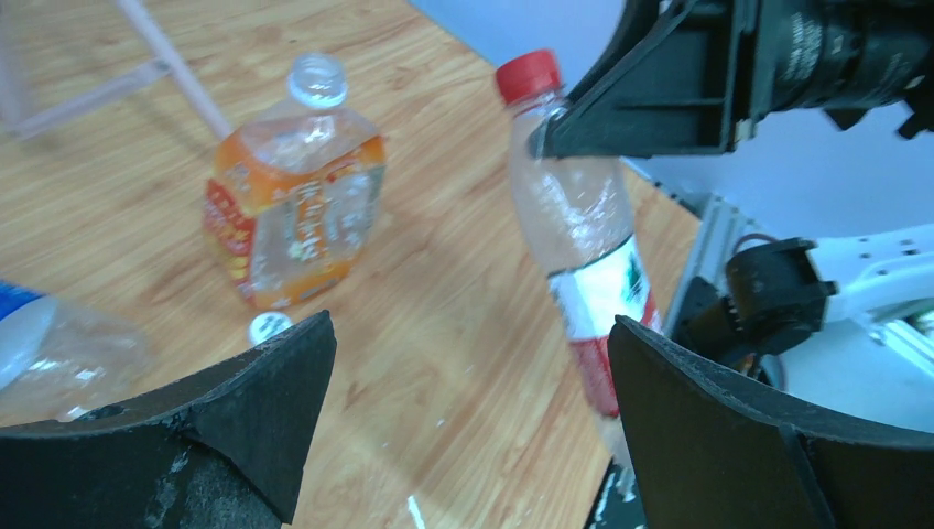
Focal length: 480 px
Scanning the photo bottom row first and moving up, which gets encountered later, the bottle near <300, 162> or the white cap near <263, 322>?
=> the bottle
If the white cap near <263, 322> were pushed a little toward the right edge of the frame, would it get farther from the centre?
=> no
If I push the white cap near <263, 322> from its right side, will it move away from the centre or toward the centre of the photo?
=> away from the centre
